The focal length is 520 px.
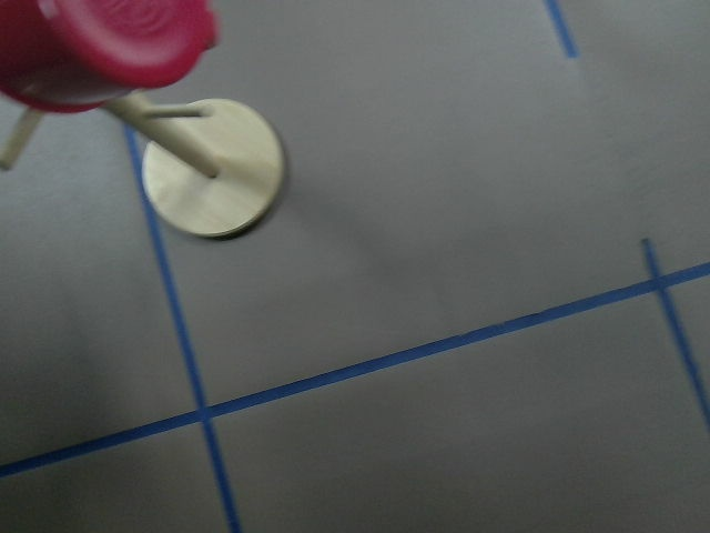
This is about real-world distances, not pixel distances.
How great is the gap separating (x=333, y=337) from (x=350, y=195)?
0.396 feet

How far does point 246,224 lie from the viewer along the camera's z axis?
0.44 m

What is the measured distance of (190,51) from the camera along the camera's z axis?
0.20 meters

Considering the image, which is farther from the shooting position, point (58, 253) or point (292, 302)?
point (58, 253)

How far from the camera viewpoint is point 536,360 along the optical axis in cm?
41.5

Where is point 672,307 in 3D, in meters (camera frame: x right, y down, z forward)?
(0.250, 0.030, 0.406)

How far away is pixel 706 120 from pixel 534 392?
258 mm

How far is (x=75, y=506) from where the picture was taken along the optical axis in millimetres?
453

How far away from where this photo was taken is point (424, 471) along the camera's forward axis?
0.42 metres

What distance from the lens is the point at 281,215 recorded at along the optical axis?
1.470ft

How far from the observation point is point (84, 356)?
461mm

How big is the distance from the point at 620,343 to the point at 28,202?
1.749ft

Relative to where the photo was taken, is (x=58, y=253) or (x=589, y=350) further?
(x=58, y=253)

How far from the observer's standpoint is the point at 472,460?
1.363 ft

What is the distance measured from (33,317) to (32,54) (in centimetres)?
36.1

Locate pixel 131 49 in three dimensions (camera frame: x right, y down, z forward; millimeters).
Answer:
(-80, -79, 185)

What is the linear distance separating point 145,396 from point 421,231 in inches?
10.98

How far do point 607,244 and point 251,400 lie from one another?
321mm

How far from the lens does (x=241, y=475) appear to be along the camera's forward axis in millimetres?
437

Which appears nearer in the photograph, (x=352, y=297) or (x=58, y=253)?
(x=352, y=297)

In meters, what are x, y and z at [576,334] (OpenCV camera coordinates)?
(0.176, 0.052, 0.413)
